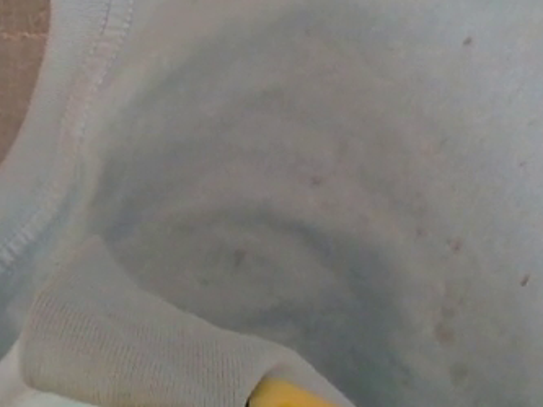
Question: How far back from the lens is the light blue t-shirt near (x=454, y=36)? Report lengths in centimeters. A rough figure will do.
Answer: 18cm

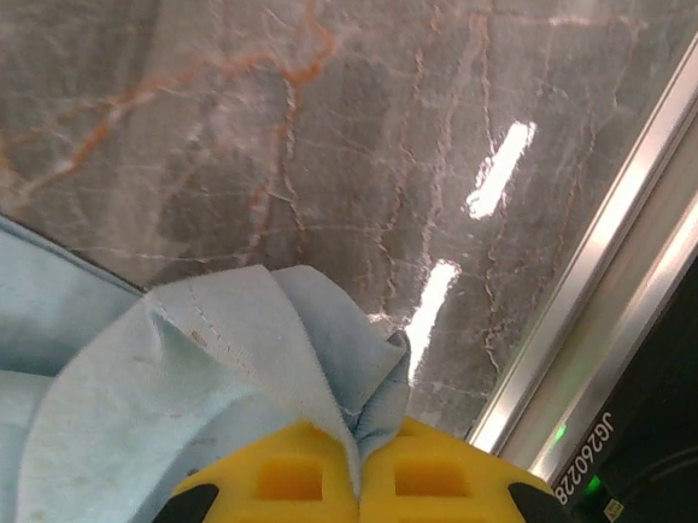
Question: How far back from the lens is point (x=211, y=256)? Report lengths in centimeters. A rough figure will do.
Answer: 12cm

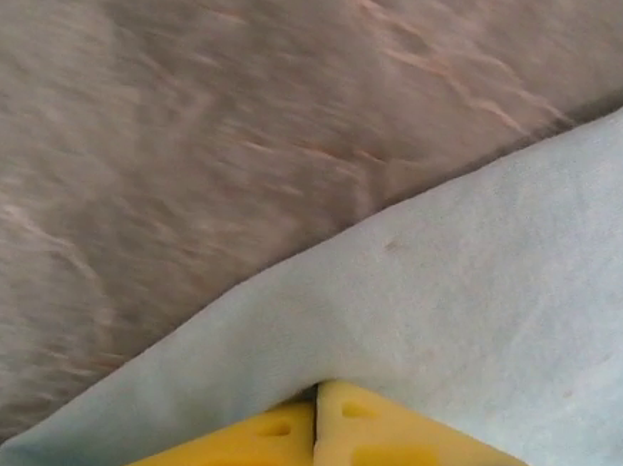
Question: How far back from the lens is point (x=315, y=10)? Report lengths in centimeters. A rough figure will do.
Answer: 7cm

